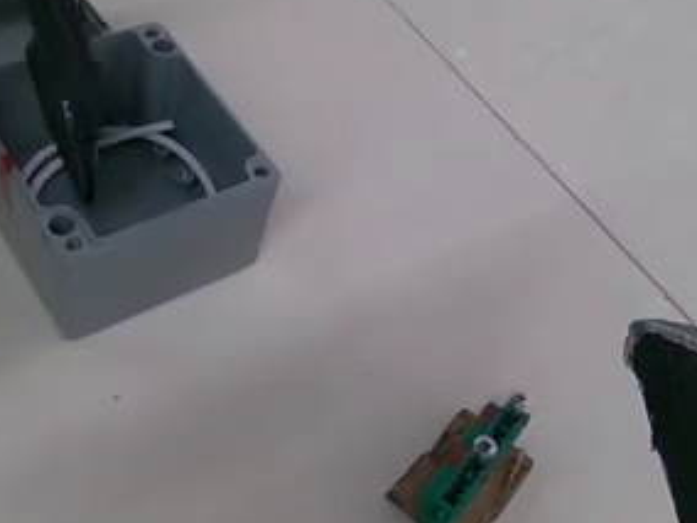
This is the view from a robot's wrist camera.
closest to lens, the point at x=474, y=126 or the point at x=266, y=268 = point at x=266, y=268
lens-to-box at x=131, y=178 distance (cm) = 32
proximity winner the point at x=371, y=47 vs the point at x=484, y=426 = point at x=484, y=426
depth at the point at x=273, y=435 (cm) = 28
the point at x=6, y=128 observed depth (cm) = 30
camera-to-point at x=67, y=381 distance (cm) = 28
